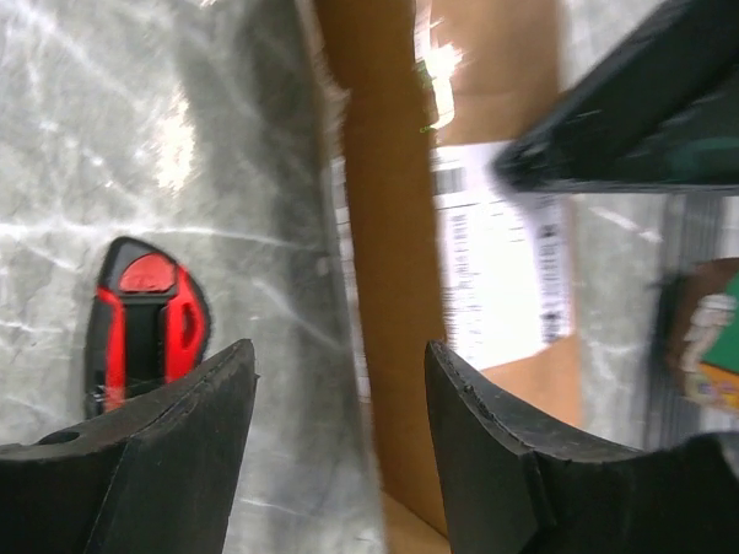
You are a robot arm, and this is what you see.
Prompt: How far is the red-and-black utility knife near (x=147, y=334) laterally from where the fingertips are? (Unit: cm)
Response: 6.5 left

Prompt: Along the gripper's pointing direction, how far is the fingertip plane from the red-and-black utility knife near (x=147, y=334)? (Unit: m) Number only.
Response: 0.011

